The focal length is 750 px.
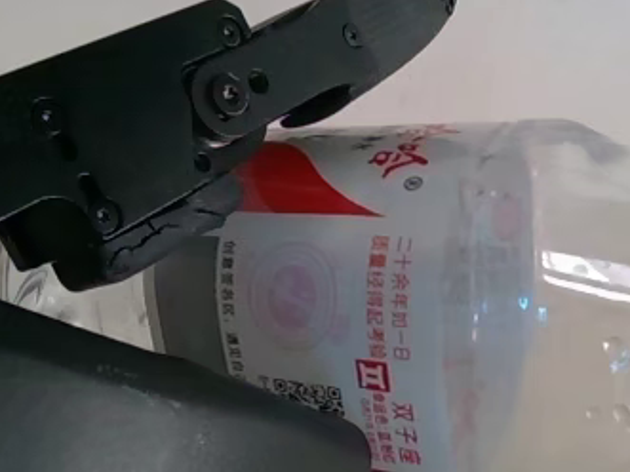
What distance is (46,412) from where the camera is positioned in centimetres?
5.8

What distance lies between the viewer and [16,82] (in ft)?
0.245

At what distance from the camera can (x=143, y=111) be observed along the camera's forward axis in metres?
0.082

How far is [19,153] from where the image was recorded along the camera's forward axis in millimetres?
75

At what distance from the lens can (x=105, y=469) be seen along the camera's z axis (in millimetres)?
61

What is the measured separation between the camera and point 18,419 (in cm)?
5.7

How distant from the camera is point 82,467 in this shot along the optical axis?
6.0cm

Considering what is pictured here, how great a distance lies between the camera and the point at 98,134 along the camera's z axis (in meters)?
0.079
